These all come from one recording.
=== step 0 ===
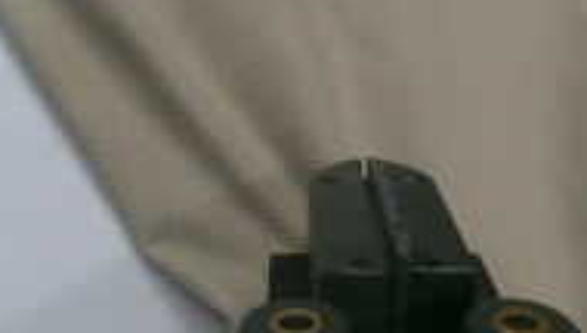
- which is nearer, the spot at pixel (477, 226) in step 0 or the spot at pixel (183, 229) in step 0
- The spot at pixel (183, 229) in step 0.
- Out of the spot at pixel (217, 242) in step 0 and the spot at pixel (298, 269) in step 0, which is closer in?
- The spot at pixel (298, 269) in step 0.
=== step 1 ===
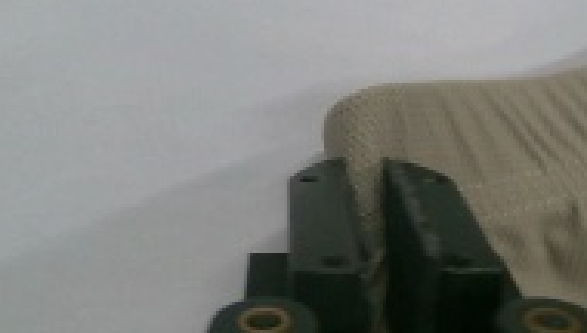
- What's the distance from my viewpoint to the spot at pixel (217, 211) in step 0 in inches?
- Roughly 6.1 in.
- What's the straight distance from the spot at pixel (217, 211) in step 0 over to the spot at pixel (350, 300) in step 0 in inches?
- Roughly 2.9 in.
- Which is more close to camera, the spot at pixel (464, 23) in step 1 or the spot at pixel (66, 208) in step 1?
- The spot at pixel (66, 208) in step 1.
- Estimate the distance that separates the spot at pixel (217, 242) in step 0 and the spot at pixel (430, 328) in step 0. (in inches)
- Roughly 2.9 in.
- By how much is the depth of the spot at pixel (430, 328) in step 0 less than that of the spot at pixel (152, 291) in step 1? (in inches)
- 1.1 in.
